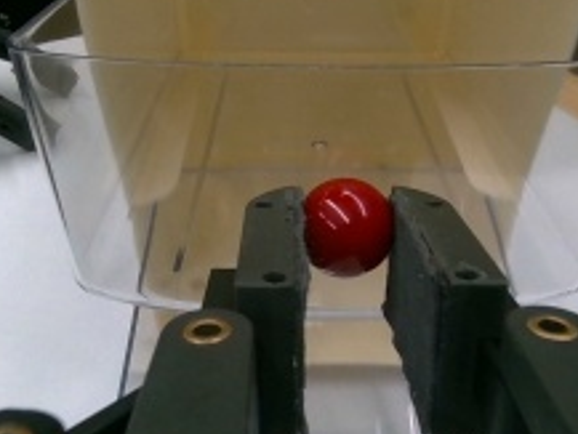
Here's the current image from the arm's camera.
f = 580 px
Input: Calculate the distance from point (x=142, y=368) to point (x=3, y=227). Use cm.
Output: 13 cm
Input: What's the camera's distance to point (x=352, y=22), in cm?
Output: 30 cm
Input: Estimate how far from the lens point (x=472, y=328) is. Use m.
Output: 0.07 m
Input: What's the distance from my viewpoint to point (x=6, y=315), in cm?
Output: 28 cm
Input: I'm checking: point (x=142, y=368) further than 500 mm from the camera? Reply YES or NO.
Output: NO
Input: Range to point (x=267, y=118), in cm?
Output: 13 cm
